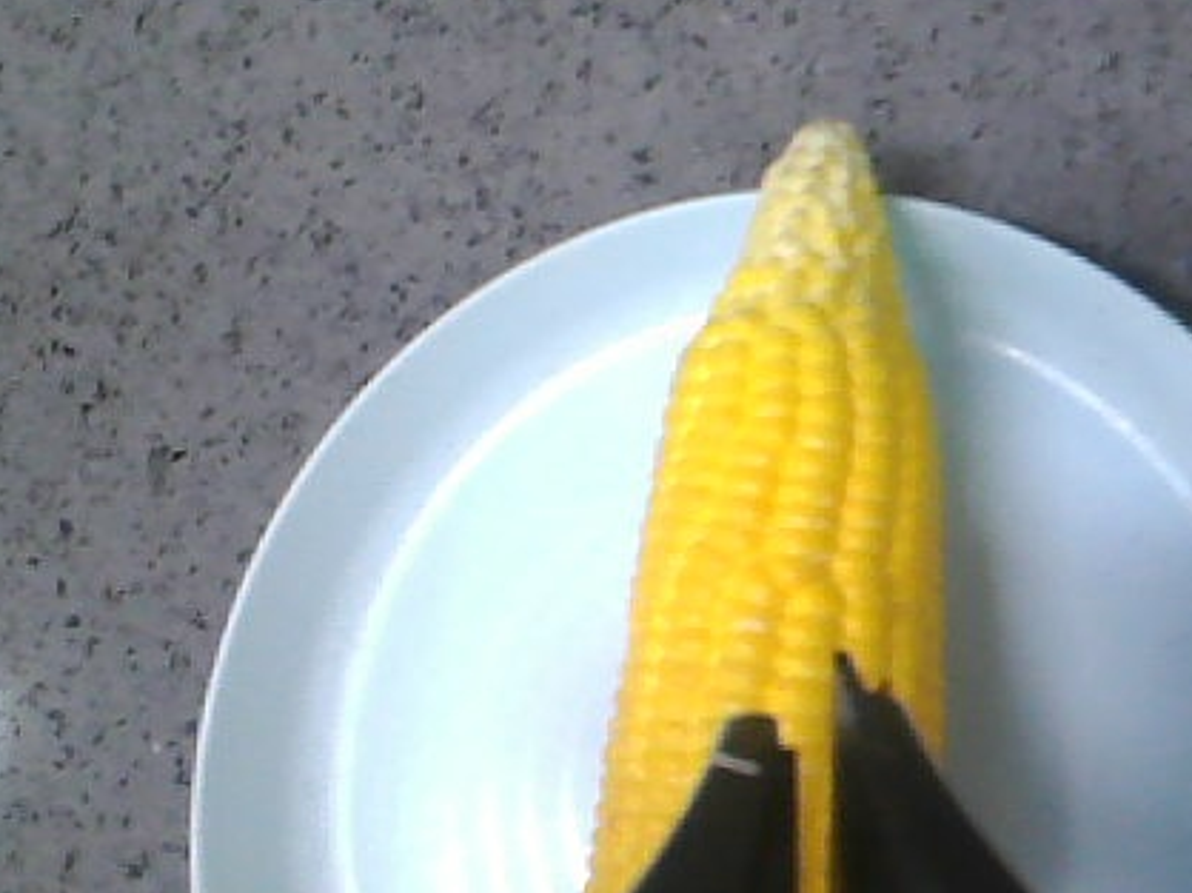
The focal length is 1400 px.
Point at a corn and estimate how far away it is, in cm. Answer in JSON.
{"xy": [791, 532], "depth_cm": 18.4}
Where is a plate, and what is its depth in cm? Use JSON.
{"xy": [1184, 731], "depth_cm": 20.8}
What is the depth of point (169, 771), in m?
0.249
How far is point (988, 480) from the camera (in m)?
0.222
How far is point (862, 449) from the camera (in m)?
0.187
